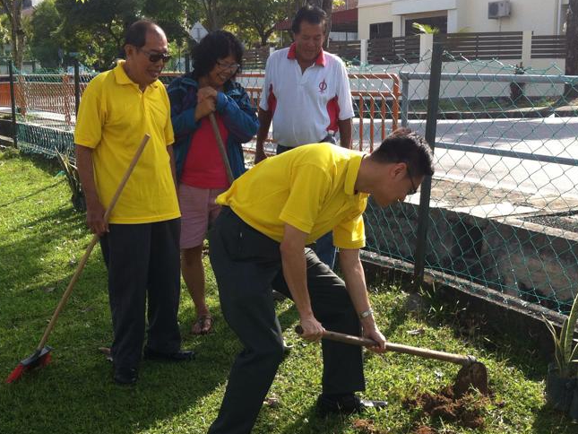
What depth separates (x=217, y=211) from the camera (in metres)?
4.60

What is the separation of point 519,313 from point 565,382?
0.81 metres

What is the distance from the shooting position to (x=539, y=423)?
135 inches

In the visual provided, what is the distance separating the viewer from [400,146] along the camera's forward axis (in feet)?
9.17

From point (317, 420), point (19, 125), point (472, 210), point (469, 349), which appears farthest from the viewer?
point (19, 125)

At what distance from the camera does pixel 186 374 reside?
4.11 meters

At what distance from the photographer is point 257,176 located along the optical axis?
3.04 metres

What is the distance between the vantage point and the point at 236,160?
15.1ft

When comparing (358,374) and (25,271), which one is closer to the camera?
(358,374)

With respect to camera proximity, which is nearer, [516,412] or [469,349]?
[516,412]

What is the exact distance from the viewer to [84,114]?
3.76m

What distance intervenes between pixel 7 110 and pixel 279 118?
14529mm

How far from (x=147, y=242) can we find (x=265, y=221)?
3.86 ft

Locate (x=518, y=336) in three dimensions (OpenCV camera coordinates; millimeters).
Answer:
(1320, 688, 4244)

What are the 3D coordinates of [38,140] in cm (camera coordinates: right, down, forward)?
(-427, -130, 1299)

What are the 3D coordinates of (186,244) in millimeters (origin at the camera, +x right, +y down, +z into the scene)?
(-613, 165, 4526)

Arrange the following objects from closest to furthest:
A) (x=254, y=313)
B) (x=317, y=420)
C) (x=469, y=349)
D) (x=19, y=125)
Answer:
1. (x=254, y=313)
2. (x=317, y=420)
3. (x=469, y=349)
4. (x=19, y=125)

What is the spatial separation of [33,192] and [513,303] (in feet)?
23.6

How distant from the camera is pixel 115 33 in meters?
33.6

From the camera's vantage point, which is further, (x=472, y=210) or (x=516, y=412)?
(x=472, y=210)

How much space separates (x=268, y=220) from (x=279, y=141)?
69.7 inches

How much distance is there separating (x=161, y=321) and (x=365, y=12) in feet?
96.6

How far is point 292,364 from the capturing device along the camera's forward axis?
4.21 m
